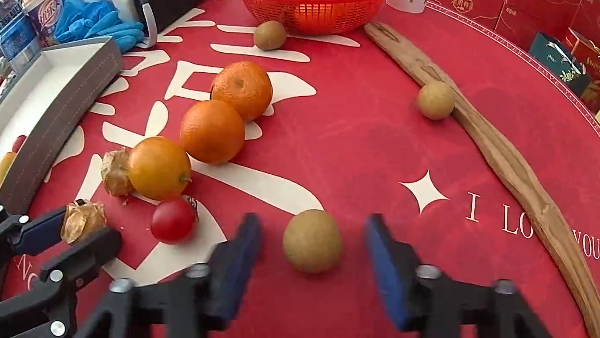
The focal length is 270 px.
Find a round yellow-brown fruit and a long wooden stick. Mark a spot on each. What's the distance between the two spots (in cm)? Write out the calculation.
Round yellow-brown fruit: pixel (311, 243), depth ≈ 10.2 cm
Long wooden stick: pixel (507, 162), depth ≈ 14.2 cm
Difference in the image plane ≈ 13.1 cm
Depth difference = 14.2 − 10.2 = 4.0 cm
Distance = √(difference in the image plane² + depth difference²) = √(13.1² + 4.0²) = 13.7 cm
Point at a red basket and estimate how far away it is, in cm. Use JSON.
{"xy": [302, 13], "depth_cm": 20.1}
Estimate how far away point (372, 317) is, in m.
0.102
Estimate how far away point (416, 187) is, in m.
0.142
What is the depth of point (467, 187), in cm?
14.2
